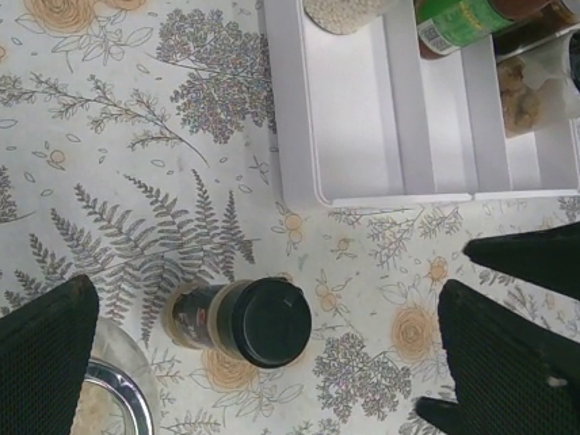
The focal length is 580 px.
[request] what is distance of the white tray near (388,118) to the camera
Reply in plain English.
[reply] The estimated depth of the white tray near (388,118) from the camera is 44.3 centimeters.
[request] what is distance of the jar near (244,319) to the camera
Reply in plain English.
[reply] The estimated depth of the jar near (244,319) from the camera is 25.8 centimeters.
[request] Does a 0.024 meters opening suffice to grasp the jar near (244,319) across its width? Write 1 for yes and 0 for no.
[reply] 0
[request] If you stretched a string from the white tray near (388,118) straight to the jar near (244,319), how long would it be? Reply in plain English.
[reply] As the crow flies, the white tray near (388,118) to the jar near (244,319) is 24.1 centimeters.
